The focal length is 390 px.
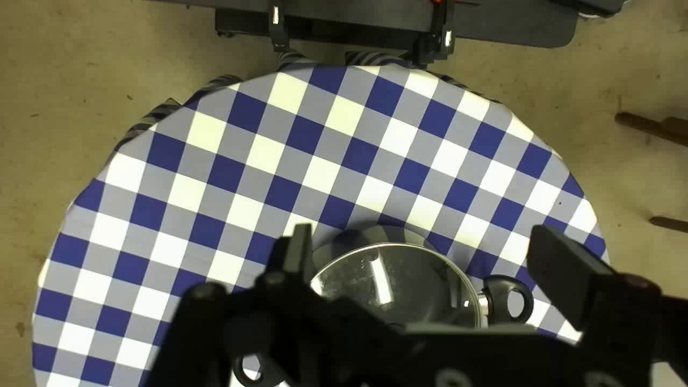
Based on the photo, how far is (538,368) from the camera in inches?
3.37

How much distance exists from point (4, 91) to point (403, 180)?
1.18 m

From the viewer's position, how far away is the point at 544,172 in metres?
0.58

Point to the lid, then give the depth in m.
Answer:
[387, 284], 0.589 m

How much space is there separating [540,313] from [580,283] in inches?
23.61

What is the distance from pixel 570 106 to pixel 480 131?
1074 mm

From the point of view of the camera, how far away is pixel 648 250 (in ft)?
5.31

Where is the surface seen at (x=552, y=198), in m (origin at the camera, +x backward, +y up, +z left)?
(-0.596, -0.005, -0.312)

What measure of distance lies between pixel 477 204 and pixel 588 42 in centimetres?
113.8

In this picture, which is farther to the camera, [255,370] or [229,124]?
[255,370]

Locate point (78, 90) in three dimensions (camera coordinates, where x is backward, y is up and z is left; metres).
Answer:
(-1.110, 0.295, 0.752)

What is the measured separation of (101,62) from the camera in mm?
1101

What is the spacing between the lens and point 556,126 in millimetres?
1425

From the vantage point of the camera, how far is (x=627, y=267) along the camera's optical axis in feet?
5.36

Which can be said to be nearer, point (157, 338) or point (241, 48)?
point (157, 338)

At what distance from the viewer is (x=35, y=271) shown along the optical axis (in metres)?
1.24

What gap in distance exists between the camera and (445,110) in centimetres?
54.0

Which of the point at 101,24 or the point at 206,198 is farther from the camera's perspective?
the point at 101,24
